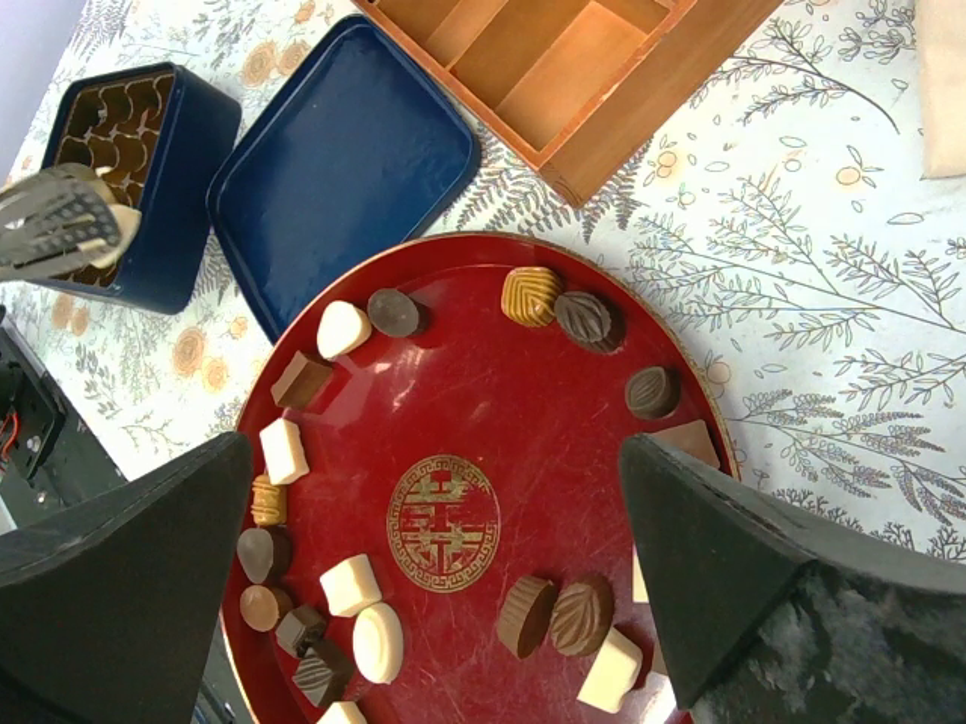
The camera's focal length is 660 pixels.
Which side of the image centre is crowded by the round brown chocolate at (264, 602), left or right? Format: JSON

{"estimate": "left"}

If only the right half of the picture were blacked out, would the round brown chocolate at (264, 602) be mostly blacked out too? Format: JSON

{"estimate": "no"}

